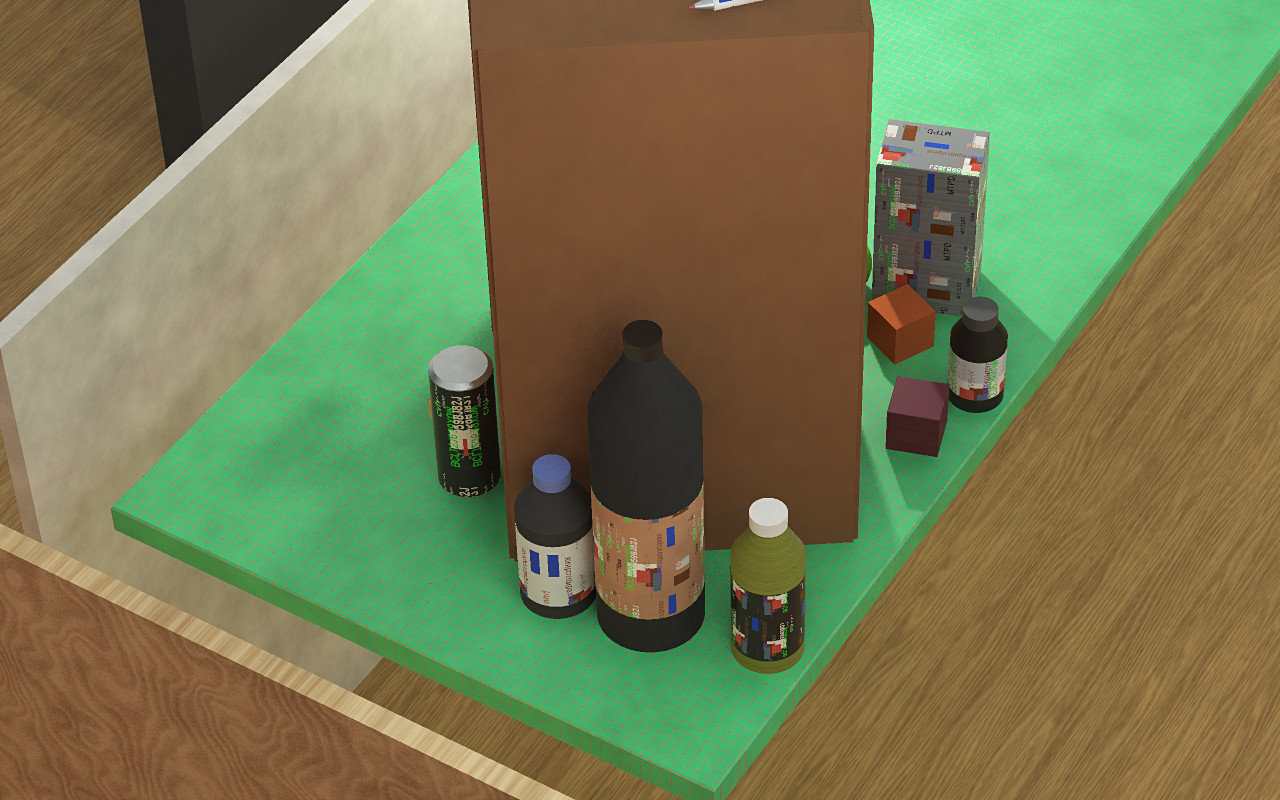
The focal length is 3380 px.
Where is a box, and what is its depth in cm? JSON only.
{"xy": [930, 212], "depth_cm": 290.1}
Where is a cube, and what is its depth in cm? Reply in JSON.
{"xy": [917, 416], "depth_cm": 282.8}
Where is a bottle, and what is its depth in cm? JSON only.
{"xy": [647, 497], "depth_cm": 258.1}
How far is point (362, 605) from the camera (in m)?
2.75
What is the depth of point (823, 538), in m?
2.78
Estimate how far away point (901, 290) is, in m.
2.94
